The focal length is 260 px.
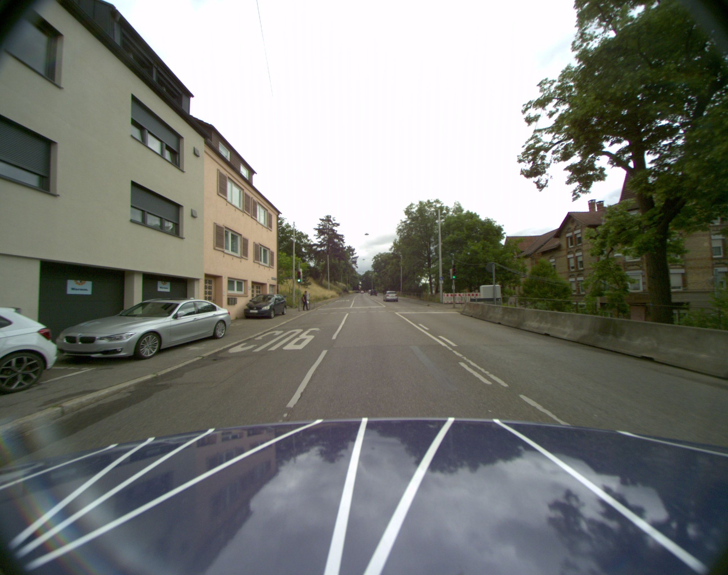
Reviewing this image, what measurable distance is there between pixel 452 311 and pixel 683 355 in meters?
16.5

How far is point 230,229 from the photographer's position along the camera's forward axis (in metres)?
14.4

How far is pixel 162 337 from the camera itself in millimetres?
6631

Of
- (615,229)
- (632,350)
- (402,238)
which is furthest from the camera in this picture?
(402,238)

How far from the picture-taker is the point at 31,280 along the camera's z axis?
19.5 ft

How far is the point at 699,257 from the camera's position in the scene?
25.1m

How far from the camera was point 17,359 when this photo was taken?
13.6 ft

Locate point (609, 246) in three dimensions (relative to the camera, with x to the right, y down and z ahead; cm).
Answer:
(991, -180, 1040)

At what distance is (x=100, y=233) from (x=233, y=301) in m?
7.39

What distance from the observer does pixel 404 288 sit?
5352 cm

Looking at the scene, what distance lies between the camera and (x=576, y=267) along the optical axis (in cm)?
3378

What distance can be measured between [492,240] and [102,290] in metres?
30.4

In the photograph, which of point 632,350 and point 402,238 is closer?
point 632,350

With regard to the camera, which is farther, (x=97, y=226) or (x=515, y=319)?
(x=515, y=319)

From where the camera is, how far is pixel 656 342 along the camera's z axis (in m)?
5.59

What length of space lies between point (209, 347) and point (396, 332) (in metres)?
7.28

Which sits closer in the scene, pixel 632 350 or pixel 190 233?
pixel 632 350

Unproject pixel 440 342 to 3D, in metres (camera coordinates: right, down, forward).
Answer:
(2.68, 1.87, 9.14)

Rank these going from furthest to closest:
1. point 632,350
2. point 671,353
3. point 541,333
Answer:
point 541,333, point 632,350, point 671,353

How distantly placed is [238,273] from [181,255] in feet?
15.5

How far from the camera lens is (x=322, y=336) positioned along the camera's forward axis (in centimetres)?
977

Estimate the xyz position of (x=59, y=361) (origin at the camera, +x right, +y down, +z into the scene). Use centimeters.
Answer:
(-621, 144, 518)

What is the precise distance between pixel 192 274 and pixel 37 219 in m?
5.13
